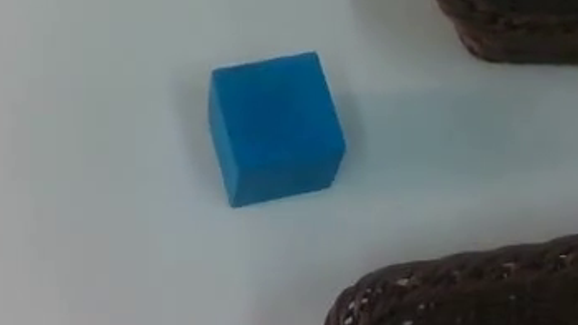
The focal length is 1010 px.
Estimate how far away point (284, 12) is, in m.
0.522
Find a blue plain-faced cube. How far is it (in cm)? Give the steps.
Location: (274, 128)
Opposite edges: (262, 62), (290, 196)
Apparent span = sqrt((290 - 262)**2 + (196 - 62)**2) = 137 px
Real span ~ 6.5 cm
Distance from the camera = focal length * real span / apparent span = 1010 * 6.5 / 137 = 47.9 cm
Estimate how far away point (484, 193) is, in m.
0.490
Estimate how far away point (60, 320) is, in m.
0.437
